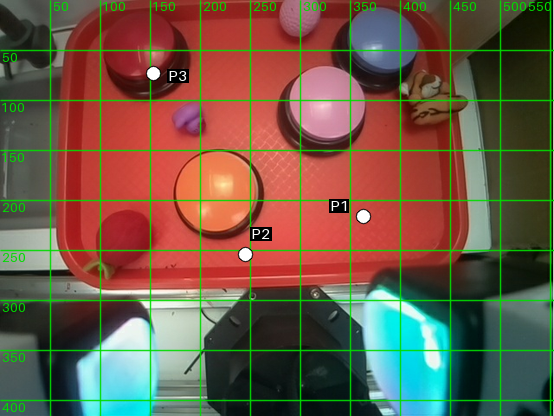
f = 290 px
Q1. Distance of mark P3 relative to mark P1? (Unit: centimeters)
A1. 24.7

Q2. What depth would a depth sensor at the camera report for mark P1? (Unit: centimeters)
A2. 28.7

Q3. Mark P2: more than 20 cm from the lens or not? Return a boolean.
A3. True

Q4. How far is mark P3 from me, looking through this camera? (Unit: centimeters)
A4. 26.5

